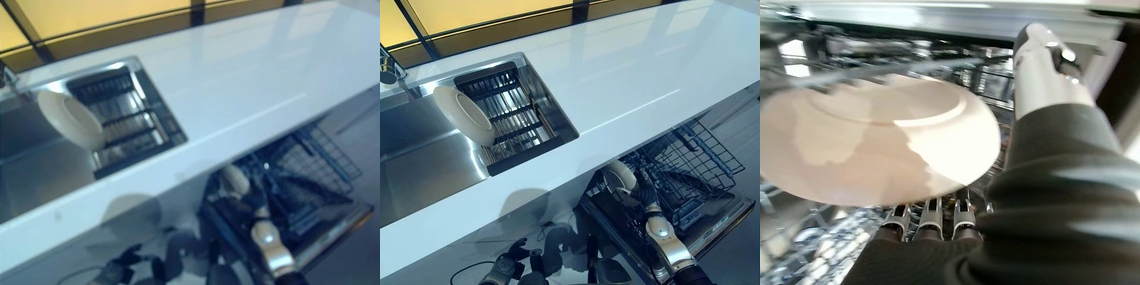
The depth at the point at [1127, 32] is 10.2 cm.
The depth at the point at [1105, 171] is 4.2 cm.
The depth at the point at [1134, 69] is 10.5 cm.
The depth at the point at [1133, 37] is 10.1 cm.
The depth at the point at [1092, 175] is 4.3 cm.
The depth at the point at [1135, 128] is 11.4 cm.
The vector from the point at [1135, 128] to the point at [1134, 69] has a length of 3.6 cm.
In camera coordinates, the point at [1107, 34] has a depth of 10.8 cm.
